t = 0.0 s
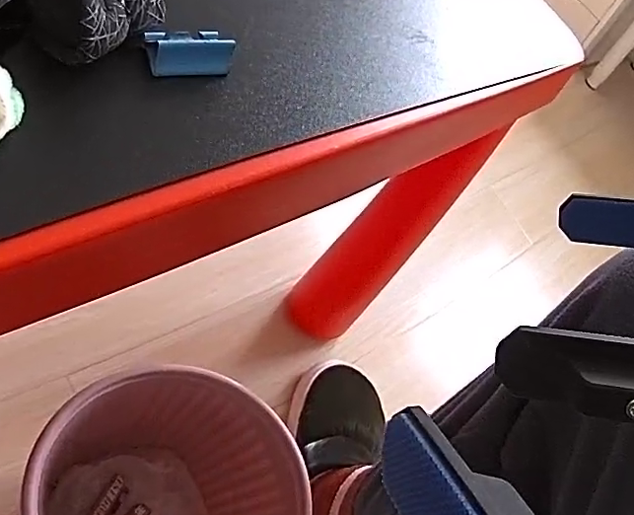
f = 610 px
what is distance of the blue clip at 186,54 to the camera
Depth: 8.5 inches.

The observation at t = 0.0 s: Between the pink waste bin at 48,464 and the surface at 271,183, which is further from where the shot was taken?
The pink waste bin at 48,464 is more distant.

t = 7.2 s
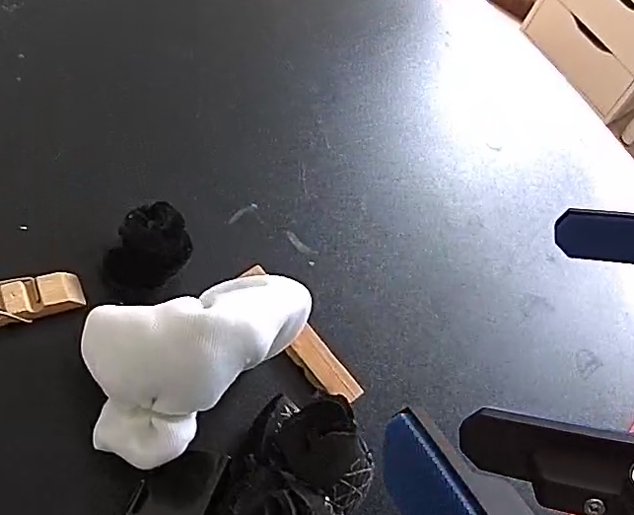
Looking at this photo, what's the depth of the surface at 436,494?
It's roughly 3.8 inches from the lens.

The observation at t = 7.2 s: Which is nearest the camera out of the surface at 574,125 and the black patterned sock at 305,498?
The nearer one is the black patterned sock at 305,498.

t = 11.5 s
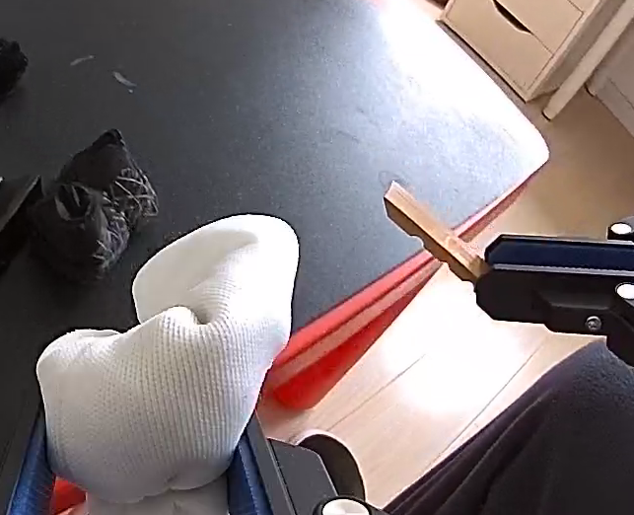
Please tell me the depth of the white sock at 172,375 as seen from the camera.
It's about 3.4 inches away.

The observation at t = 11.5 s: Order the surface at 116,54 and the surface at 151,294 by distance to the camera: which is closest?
Should be the surface at 151,294.

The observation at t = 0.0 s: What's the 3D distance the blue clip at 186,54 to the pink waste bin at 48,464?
roughly 12.7 inches

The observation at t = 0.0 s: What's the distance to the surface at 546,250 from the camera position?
42.3 inches from the camera.

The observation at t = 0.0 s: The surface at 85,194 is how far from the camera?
Depth: 7.0 inches.

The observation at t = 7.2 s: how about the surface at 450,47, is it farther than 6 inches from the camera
Yep

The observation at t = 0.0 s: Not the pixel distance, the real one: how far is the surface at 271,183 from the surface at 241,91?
Looks like 1.6 inches.

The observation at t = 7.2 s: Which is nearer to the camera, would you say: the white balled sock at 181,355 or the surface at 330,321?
The white balled sock at 181,355 is closest.

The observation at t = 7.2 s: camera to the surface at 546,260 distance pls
It's roughly 11.9 inches from the lens.

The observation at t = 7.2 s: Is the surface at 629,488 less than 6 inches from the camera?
Yep

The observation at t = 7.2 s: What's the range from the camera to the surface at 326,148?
Estimated at 11.0 inches.

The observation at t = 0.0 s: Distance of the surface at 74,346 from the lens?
The surface at 74,346 sits about 24.2 inches away.

